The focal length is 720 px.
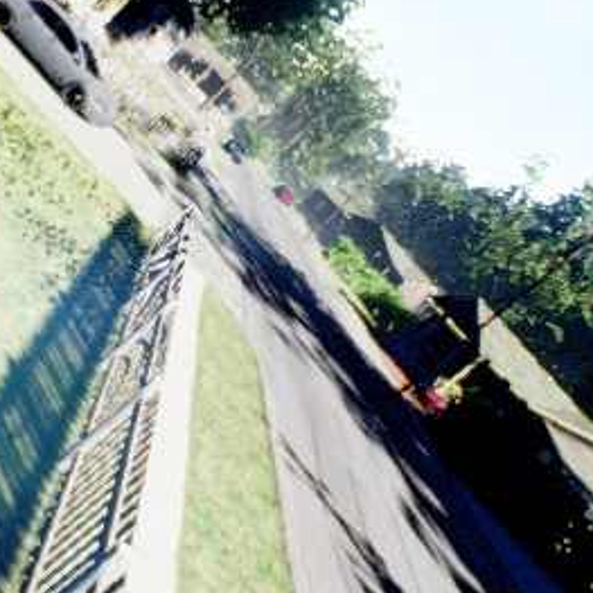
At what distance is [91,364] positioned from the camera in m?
8.91

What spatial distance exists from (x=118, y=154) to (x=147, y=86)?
27455mm

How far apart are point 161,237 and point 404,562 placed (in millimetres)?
8253

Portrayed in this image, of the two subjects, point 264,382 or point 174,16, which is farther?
point 174,16

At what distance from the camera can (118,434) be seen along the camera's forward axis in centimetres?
637

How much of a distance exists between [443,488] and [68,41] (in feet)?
61.7

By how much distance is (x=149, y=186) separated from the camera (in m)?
21.0

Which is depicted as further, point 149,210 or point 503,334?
point 503,334

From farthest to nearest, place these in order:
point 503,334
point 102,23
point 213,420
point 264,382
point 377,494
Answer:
1. point 503,334
2. point 102,23
3. point 377,494
4. point 264,382
5. point 213,420

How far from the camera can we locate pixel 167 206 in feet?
68.9

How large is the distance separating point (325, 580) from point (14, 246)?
6411 millimetres

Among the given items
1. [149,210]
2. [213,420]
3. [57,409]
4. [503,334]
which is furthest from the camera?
[503,334]

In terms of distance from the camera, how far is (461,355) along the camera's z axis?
5747cm

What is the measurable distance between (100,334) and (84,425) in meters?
2.50

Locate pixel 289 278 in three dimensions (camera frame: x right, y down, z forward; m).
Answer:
(-0.55, -0.97, 33.63)

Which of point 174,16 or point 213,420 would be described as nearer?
point 213,420

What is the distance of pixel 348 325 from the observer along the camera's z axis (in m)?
40.3

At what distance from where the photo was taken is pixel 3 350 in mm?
7270

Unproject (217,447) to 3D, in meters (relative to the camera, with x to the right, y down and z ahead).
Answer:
(-1.19, 2.10, 10.38)

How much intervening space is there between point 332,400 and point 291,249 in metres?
26.4

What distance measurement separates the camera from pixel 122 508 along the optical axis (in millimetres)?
4965

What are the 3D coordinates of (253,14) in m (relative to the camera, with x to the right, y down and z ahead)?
(-3.14, -19.46, 48.18)

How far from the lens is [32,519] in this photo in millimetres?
5874
